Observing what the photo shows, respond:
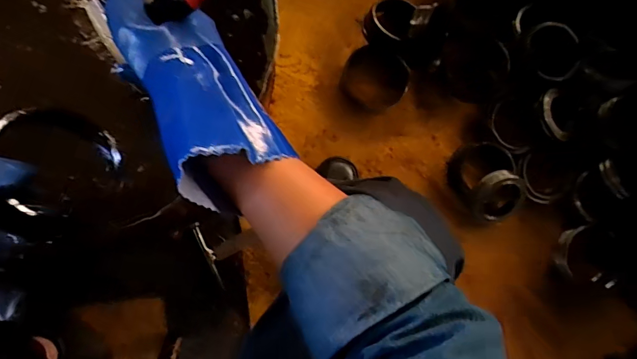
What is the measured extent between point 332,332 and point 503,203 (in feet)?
1.979

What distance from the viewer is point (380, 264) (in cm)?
25.1

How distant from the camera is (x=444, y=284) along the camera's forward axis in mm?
263

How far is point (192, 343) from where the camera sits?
71.5cm

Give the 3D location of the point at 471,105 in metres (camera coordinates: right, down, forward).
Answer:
(0.301, -0.145, 0.790)

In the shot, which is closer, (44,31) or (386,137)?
(44,31)

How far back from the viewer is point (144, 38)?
292mm

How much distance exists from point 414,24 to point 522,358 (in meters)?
0.629

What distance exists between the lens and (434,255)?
0.875 ft

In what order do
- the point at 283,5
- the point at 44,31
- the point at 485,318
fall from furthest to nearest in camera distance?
the point at 283,5, the point at 44,31, the point at 485,318

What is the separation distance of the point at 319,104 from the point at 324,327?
0.582m

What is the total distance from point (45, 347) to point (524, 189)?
0.823 metres

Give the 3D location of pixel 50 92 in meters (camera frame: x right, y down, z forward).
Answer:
(-0.312, -0.101, 0.468)

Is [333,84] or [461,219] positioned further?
[333,84]

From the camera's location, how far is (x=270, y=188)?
0.272 meters

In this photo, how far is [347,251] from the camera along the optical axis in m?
0.253

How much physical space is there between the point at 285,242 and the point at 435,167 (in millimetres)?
565

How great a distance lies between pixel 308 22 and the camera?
79.5 cm

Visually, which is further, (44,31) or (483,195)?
(483,195)

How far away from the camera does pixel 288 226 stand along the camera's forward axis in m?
0.273

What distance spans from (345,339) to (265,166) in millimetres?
122

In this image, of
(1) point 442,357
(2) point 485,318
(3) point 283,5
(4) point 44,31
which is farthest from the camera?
(3) point 283,5

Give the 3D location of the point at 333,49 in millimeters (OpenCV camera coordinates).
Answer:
(29, -256, 796)
